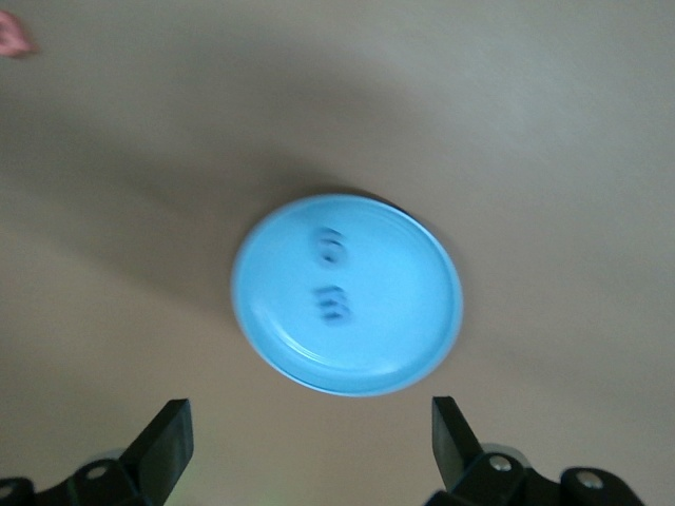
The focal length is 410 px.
1. Which object lies further away from the lens, the spot at pixel 577,422 or the spot at pixel 554,73?
the spot at pixel 577,422
2. Taking 40 centimetres as the threshold, is the spot at pixel 228,36 beyond it from the camera? Answer yes or no.
no
3. Can you see whether the spot at pixel 435,474 or the spot at pixel 505,164 is farther from the camera?
the spot at pixel 435,474
4. Please verify whether the lens is less than 75 centimetres from the spot at pixel 99,82. Answer yes or no.
yes
5. Depth estimate for the spot at pixel 181,380, please.
45 centimetres
6. How far is the spot at pixel 99,82 away from the spot at pixel 435,474?
50 centimetres
